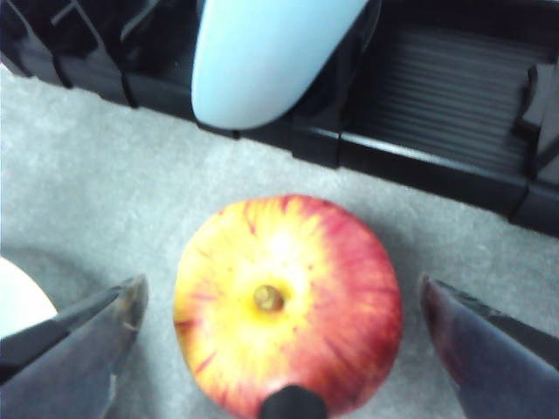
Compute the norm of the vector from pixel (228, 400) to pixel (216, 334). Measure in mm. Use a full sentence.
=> Pixel (228, 400) and pixel (216, 334) sit about 16mm from each other.
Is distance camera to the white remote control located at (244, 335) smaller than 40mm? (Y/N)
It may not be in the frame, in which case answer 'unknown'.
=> unknown
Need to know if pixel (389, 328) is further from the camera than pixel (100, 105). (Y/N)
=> N
